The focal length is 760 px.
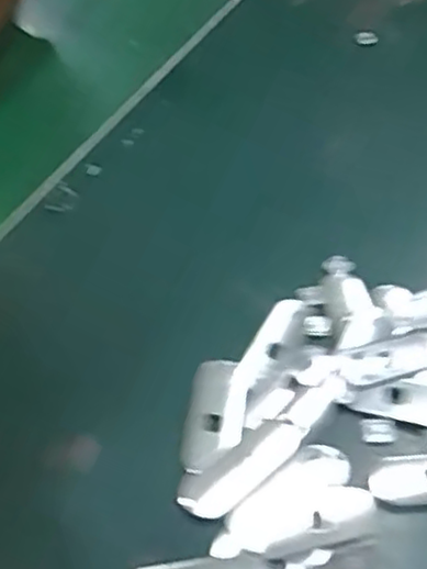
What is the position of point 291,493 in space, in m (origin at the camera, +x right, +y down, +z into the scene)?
(0.031, 0.081, 0.306)

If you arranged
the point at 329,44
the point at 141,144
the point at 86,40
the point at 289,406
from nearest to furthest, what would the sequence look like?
the point at 289,406 → the point at 141,144 → the point at 329,44 → the point at 86,40

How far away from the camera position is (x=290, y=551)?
29.5 centimetres

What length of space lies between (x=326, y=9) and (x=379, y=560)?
0.341m

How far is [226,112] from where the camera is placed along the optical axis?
1.420 feet

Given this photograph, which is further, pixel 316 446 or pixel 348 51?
pixel 348 51

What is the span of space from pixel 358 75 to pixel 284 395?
217mm

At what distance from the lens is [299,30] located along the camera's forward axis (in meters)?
0.469

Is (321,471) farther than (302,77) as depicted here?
No

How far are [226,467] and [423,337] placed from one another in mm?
104

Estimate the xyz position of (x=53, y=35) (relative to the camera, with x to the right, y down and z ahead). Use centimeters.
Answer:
(-32.5, -50.6, 151.7)

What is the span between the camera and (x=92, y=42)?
151.7 centimetres

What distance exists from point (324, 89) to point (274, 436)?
0.219 m

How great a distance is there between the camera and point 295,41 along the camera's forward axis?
464 mm

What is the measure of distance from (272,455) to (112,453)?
6.5 centimetres

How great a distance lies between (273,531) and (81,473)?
0.079 metres

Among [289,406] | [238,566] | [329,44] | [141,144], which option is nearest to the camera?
[238,566]

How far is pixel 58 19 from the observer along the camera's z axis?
5.008ft

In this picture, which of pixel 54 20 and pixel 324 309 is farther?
pixel 54 20

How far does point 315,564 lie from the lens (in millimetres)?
293

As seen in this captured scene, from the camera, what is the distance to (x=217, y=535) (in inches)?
11.76

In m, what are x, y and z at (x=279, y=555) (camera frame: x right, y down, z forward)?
(0.025, 0.100, 0.294)

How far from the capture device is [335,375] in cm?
33.3
